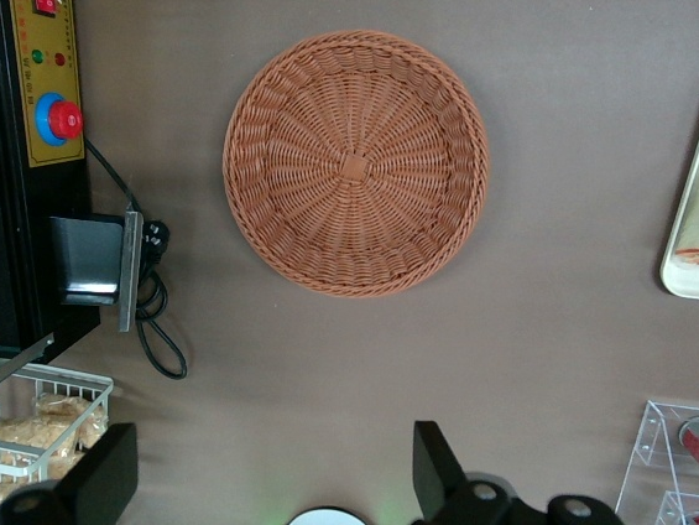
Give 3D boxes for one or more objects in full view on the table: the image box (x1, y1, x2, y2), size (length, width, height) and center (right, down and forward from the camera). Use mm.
1. brown wicker basket: [223, 31, 489, 297], [282, 282, 57], [5, -107, 547] mm

